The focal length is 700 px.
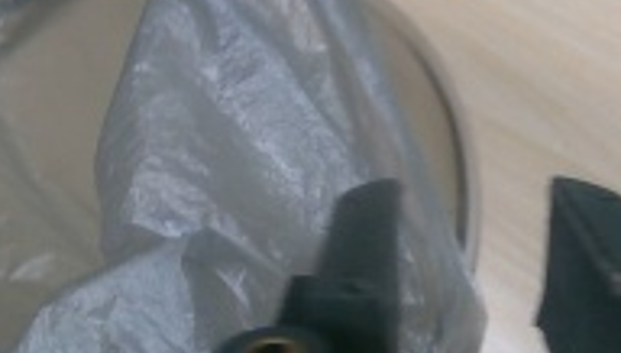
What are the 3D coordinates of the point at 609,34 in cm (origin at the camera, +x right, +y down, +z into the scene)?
(15.2, -7.2, 33.9)

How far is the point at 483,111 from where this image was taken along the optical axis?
0.334 meters

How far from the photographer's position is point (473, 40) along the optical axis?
361 millimetres

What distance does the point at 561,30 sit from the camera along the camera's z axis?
34.9 cm

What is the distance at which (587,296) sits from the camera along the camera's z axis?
83 millimetres

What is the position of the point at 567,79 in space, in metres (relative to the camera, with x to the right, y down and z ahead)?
(0.126, -0.048, 0.330)

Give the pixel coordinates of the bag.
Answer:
[127,121]

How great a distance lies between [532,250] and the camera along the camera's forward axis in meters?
0.285

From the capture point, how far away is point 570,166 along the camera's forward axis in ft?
0.994

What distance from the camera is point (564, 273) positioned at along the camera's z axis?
0.091 metres

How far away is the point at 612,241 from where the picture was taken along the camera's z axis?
0.082 meters
